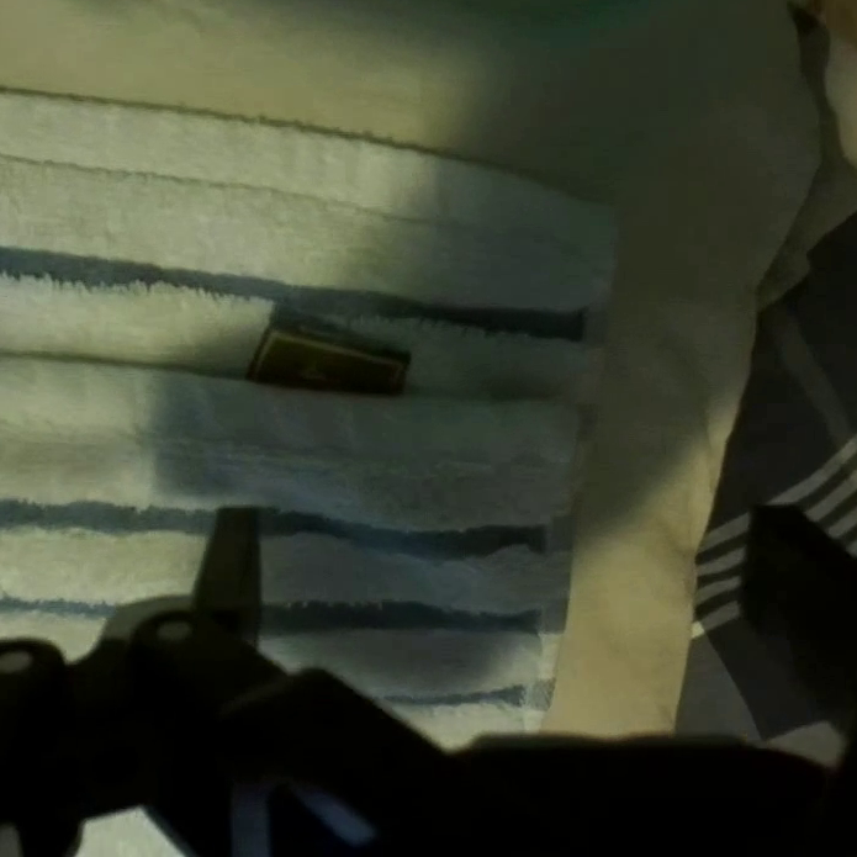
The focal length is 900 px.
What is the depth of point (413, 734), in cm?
8.9
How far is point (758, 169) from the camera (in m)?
0.24
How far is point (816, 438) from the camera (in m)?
0.32
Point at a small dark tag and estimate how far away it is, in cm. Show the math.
Location: (313, 355)
Edge pixels: (259, 345), (405, 374)
Apparent span = sqrt((405 - 259)^2 + (374 - 345)^2) = 149 px
Real span ≈ 3.3 cm
Depth = focal length * real span / apparent span = 900 * 3.3 / 149 = 19.9 cm
